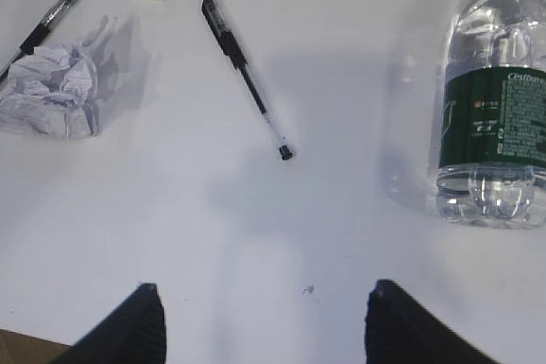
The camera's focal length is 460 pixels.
[request] Describe the move, relative to the hand, that would put the fingertips at the pen at pixel (x=223, y=35).
[a] left 2.4 centimeters, then down 3.9 centimeters, then forward 28.4 centimeters
[b] right 2.4 centimeters, then up 3.9 centimeters, then forward 28.4 centimeters
[c] right 2.4 centimeters, then down 3.9 centimeters, then forward 28.4 centimeters
[d] left 2.4 centimeters, then up 3.9 centimeters, then forward 28.4 centimeters
[reply] [d]
